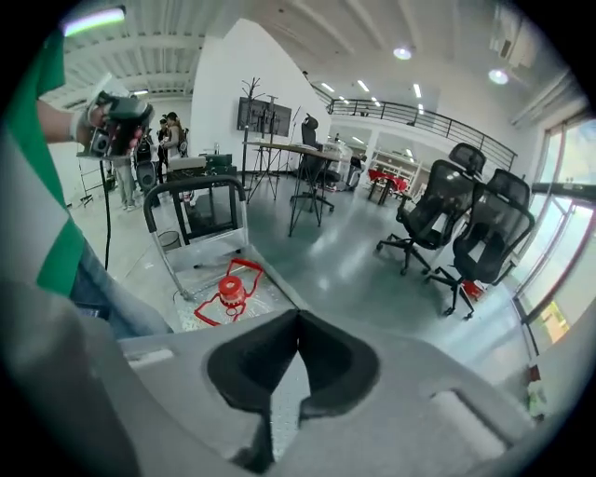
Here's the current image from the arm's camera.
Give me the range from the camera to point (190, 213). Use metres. 1.193 metres
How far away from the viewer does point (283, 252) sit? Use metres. 1.106 metres
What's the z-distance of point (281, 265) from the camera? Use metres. 0.985 metres
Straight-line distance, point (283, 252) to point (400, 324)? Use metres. 0.984 metres
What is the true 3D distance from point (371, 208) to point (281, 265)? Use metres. 2.446 metres
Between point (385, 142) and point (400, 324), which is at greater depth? point (385, 142)
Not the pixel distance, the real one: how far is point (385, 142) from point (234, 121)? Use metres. 5.732 metres
